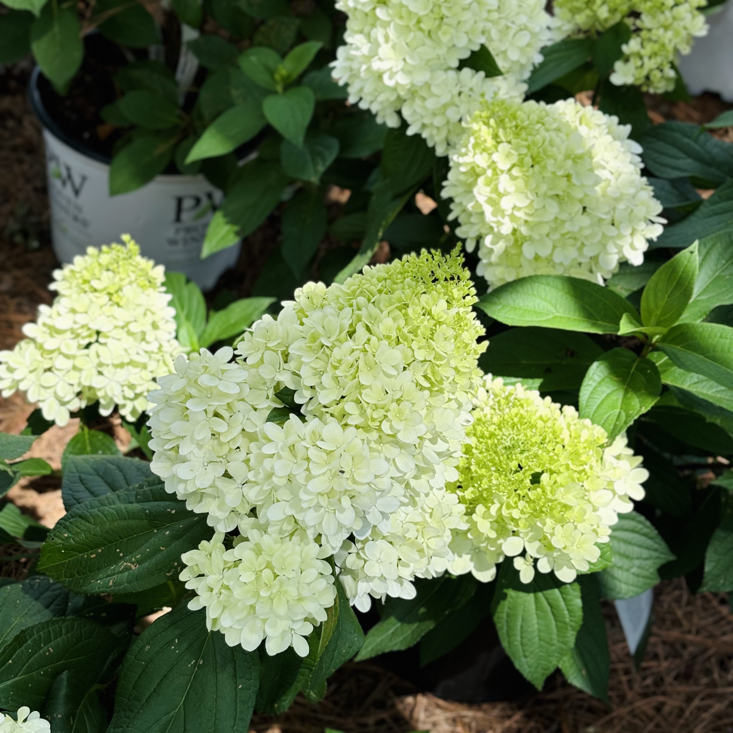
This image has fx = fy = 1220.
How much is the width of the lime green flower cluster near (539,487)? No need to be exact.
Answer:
about 11 cm
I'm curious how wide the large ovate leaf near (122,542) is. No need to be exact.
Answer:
about 6 cm
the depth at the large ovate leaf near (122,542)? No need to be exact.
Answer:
about 68 cm
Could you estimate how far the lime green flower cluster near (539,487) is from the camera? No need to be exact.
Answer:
about 72 cm
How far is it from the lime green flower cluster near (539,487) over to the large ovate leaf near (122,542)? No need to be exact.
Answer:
about 25 cm
